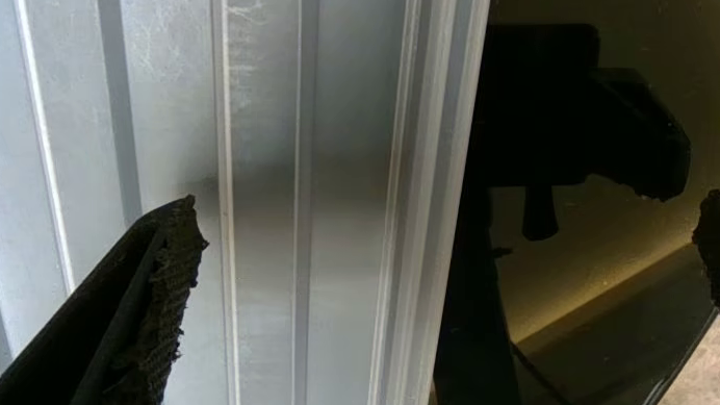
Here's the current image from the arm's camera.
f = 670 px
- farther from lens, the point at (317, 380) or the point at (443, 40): the point at (317, 380)
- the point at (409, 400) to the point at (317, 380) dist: 1 inch
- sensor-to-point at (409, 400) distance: 7 inches
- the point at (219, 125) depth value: 6 inches
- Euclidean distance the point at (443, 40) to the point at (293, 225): 2 inches
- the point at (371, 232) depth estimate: 6 inches
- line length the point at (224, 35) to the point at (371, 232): 2 inches
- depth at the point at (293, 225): 6 inches
